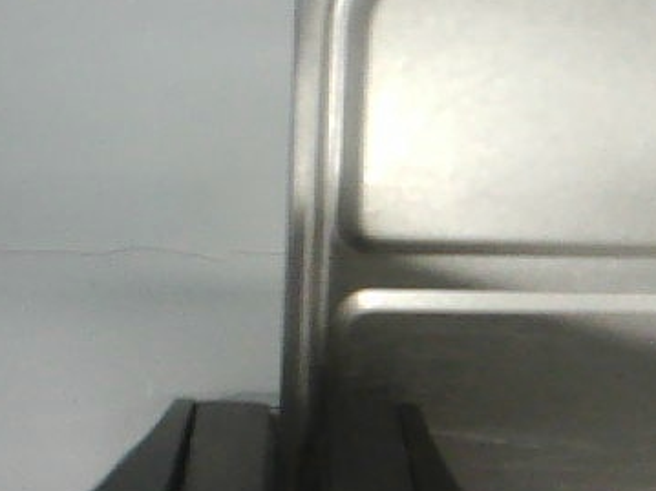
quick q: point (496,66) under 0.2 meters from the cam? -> Yes.
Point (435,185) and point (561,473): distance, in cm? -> Roughly 4.8 centimeters.
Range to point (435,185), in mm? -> Roughly 132 millimeters.
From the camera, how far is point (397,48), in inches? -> Roughly 5.0 inches.
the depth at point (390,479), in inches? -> Roughly 3.9 inches.
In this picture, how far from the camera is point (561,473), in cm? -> Roughly 13.9 centimeters.
